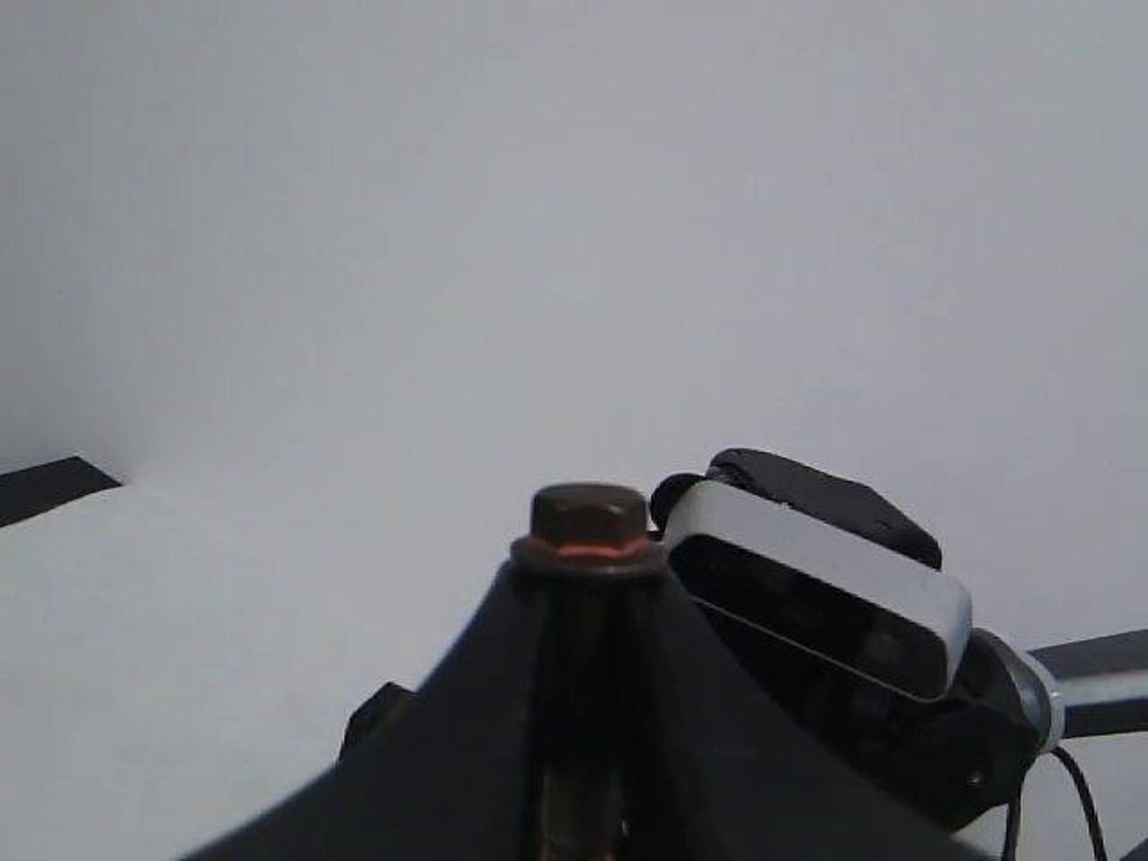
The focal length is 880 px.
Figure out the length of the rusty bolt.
approximately 14 mm

